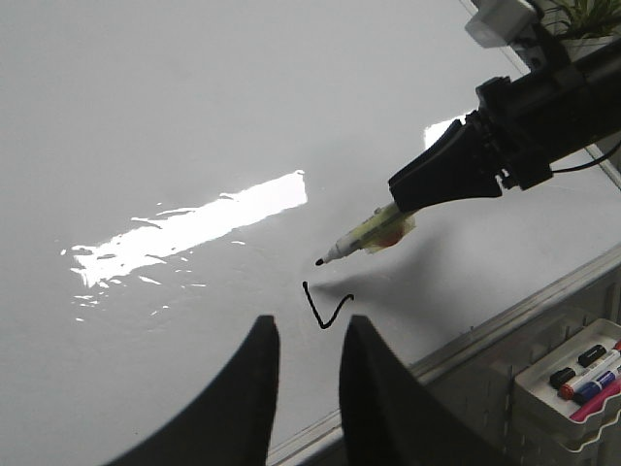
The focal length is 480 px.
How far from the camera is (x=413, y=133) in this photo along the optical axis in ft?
1.767

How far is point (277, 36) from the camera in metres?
0.547

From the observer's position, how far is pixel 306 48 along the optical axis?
0.552 m

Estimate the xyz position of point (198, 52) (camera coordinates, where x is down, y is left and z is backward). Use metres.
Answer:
(-0.166, 0.116, -0.495)

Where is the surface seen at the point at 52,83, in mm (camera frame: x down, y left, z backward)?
(-114, 226, -423)

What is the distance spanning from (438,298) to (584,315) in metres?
0.326

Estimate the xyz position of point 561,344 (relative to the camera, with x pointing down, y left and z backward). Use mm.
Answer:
(170, -326, -628)

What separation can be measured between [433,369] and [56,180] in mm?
341

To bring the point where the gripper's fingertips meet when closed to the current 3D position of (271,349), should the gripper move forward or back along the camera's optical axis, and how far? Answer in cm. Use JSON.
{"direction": "back", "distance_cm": 2.3}

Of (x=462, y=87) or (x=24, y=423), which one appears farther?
(x=462, y=87)

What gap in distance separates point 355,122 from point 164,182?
0.711 ft

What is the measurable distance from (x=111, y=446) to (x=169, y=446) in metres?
0.295

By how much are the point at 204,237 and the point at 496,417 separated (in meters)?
0.424

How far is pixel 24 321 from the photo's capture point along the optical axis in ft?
1.077

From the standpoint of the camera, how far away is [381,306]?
0.419m

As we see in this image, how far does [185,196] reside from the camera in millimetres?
411

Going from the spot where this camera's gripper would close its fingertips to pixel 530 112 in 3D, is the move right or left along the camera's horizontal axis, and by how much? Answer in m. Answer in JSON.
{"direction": "right", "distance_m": 0.138}

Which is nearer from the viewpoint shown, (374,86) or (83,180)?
(83,180)

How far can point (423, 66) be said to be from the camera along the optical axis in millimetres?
602

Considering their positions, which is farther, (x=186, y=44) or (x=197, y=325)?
(x=186, y=44)

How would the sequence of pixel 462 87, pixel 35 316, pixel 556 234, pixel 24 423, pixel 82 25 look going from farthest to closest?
1. pixel 462 87
2. pixel 556 234
3. pixel 82 25
4. pixel 35 316
5. pixel 24 423

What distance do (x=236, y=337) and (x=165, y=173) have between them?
0.154 m

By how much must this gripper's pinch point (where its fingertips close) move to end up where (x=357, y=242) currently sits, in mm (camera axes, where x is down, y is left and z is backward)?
(-11, -36, -254)

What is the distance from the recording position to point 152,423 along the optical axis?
323 mm

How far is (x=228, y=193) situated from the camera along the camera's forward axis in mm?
426

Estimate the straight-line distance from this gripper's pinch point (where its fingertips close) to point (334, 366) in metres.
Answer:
0.279

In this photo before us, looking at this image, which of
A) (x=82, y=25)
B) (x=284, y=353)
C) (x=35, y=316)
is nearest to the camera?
(x=35, y=316)
